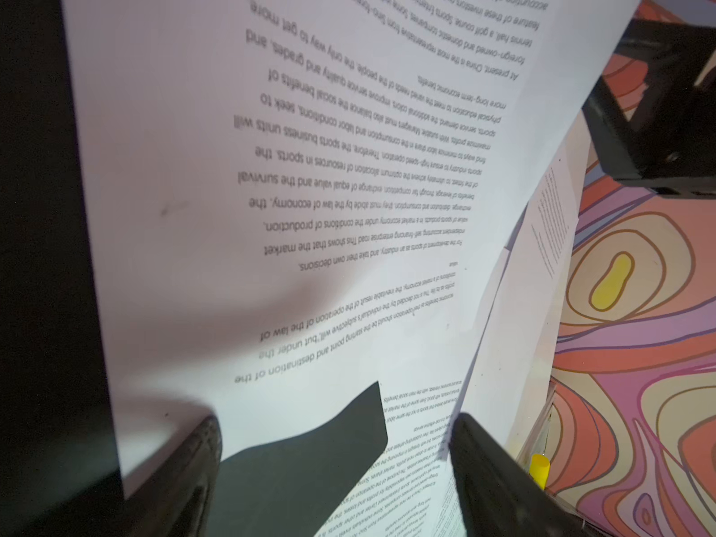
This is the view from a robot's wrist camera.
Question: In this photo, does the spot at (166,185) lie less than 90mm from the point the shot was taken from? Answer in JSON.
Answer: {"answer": true}

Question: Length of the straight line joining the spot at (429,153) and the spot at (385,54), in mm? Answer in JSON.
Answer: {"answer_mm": 44}

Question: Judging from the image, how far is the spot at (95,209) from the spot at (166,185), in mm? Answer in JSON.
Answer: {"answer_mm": 16}

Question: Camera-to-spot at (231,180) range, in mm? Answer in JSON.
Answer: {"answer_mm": 81}

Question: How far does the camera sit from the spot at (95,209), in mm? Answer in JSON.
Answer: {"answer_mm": 61}

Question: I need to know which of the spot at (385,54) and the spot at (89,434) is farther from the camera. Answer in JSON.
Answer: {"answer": "spot at (385,54)"}

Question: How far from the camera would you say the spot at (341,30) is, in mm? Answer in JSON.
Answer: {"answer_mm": 95}

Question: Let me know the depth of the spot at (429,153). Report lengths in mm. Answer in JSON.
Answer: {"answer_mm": 140}

